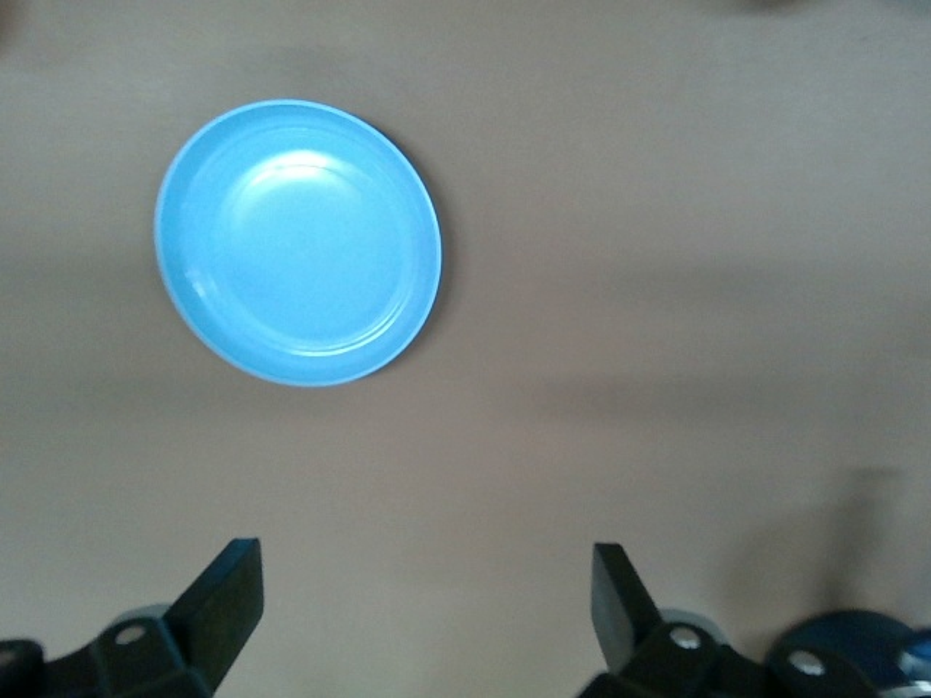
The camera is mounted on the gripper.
How far off is the blue plate from whoever took this picture, in meters? A rough figure will do. Leave out the unit.
0.41

What's the actual width across the blue plate, in meters? A rough figure will do. Leave out the unit.
0.20

